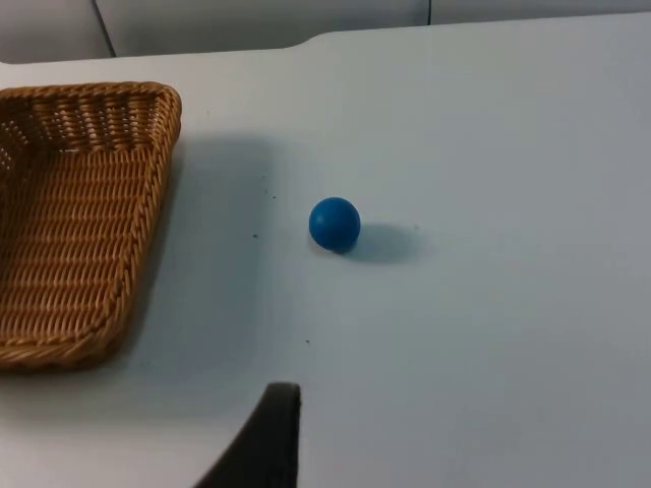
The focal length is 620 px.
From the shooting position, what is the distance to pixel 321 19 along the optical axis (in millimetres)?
729

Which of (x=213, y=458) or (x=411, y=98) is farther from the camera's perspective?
(x=411, y=98)

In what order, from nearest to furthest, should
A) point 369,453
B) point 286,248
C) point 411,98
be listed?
point 369,453
point 286,248
point 411,98

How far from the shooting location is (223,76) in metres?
0.667

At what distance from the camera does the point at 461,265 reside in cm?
47.3

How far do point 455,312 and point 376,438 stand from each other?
112mm

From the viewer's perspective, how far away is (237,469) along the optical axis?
0.084 metres

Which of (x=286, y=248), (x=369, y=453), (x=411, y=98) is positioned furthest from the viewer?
(x=411, y=98)

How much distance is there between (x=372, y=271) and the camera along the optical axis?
1.559 feet

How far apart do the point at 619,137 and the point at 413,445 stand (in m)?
0.349

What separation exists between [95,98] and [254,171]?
15.5 centimetres

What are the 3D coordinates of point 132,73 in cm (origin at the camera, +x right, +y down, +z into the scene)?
(-21.0, -20.5, 68.3)

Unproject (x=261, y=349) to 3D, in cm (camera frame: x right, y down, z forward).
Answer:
(-4.4, 6.2, 43.7)

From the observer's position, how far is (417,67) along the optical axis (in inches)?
25.63

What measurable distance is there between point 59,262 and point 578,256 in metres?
0.401

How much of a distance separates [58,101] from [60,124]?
2.3 cm

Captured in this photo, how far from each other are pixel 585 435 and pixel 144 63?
579 mm

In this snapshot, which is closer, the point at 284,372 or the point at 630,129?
the point at 284,372

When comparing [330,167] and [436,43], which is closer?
[330,167]

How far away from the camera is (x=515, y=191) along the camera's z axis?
0.520 metres

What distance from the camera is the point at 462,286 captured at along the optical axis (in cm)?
46.0

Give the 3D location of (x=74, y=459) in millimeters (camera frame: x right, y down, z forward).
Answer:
(-157, 125, 394)

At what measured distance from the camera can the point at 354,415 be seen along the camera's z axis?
399 millimetres
